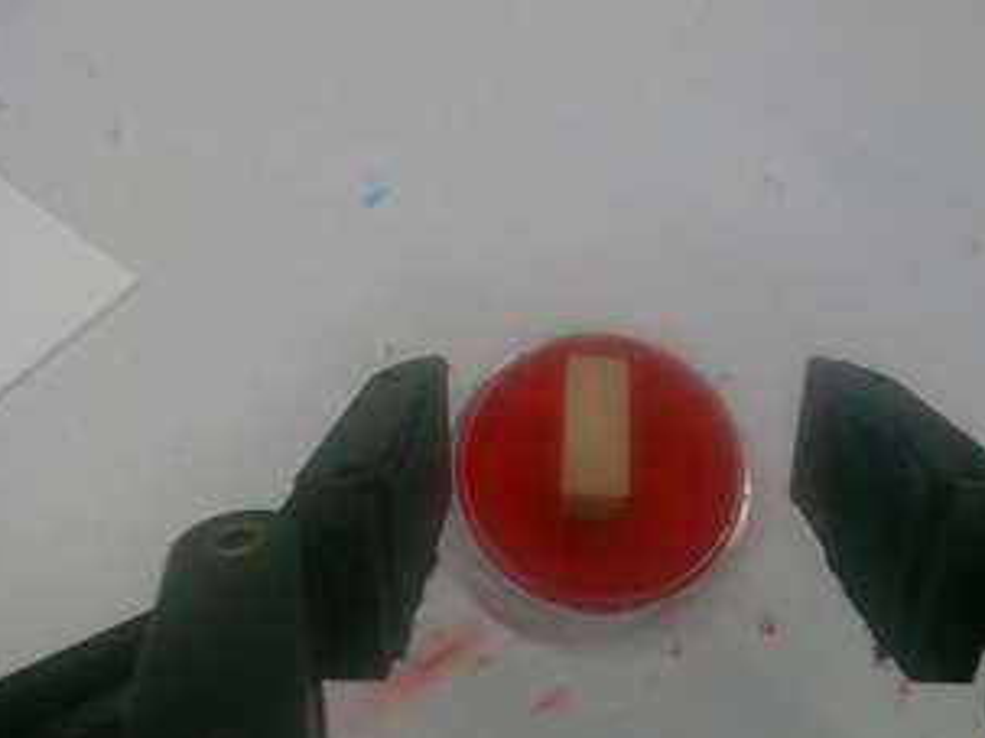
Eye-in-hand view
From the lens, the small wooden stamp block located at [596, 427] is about 0.165 m away.
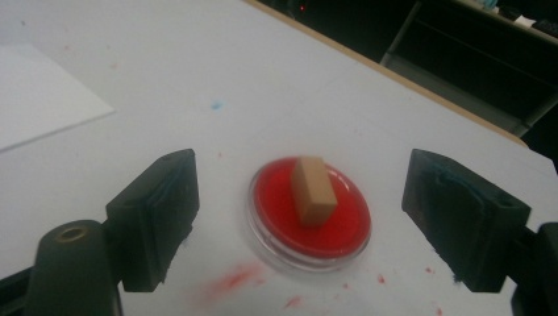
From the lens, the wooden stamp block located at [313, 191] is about 0.154 m away.
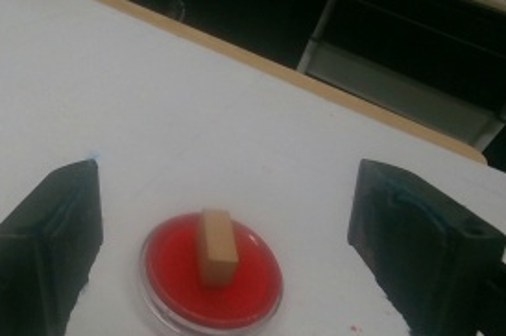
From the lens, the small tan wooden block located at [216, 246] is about 0.200 m away.
